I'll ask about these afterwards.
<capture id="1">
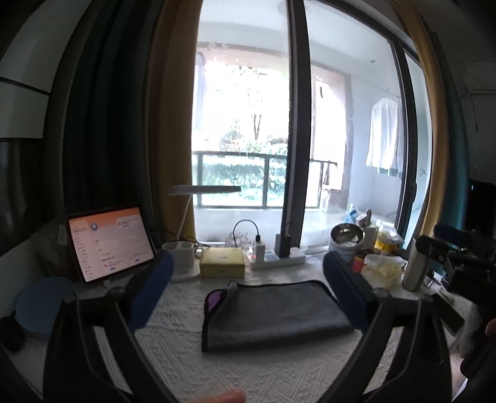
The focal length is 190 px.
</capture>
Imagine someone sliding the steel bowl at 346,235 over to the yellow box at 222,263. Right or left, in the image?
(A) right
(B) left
B
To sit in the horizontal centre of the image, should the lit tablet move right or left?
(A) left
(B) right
B
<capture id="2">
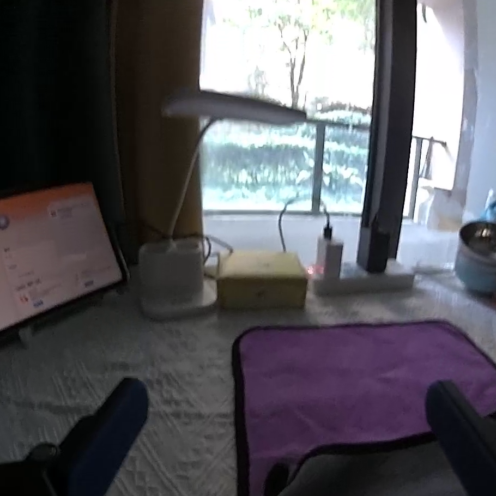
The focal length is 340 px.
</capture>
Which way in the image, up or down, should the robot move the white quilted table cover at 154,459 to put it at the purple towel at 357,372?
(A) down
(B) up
B
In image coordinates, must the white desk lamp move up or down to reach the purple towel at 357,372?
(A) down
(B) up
A
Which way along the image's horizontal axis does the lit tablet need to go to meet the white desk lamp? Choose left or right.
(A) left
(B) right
B
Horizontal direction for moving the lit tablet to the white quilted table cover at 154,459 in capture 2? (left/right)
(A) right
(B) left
A
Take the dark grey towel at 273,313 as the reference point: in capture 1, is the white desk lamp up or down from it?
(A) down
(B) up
B
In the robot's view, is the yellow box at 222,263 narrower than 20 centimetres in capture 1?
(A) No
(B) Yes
B
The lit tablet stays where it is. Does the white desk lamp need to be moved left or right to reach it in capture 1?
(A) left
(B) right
A
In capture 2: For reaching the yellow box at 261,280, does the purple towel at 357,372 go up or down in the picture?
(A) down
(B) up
B
